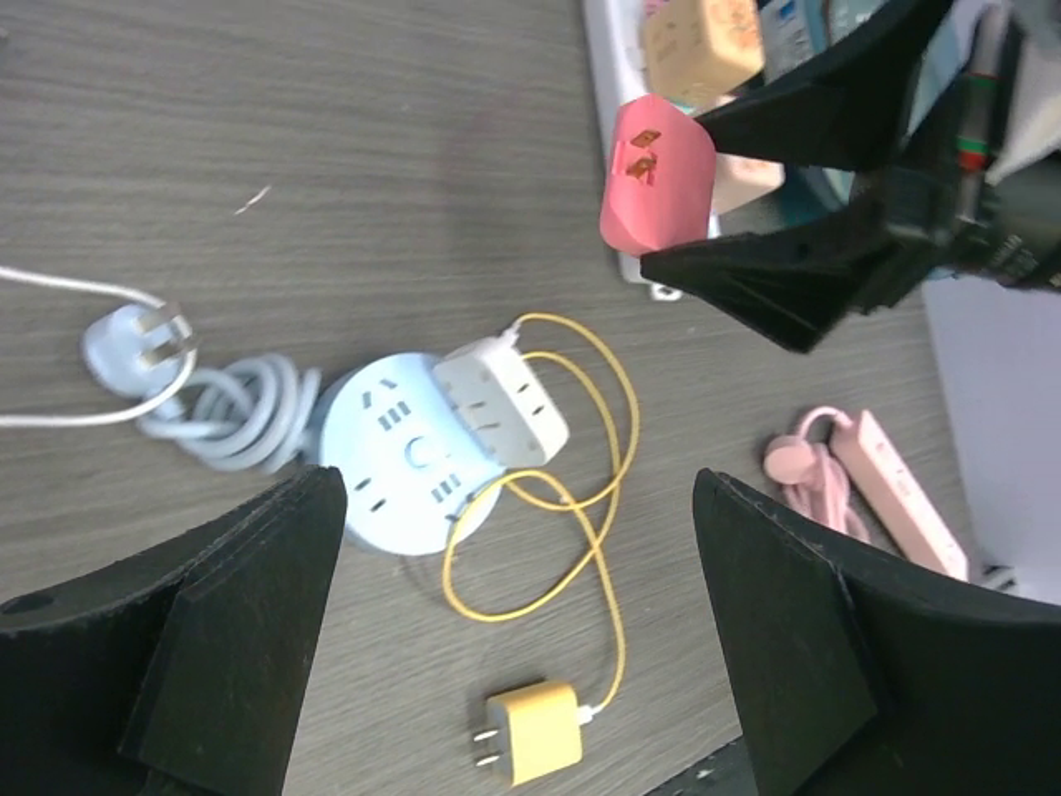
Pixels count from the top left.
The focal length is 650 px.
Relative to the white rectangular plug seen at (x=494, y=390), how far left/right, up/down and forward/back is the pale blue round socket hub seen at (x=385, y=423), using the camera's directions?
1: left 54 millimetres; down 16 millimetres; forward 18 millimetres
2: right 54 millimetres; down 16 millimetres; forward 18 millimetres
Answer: 1
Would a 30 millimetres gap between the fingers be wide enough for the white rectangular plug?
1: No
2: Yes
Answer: 1
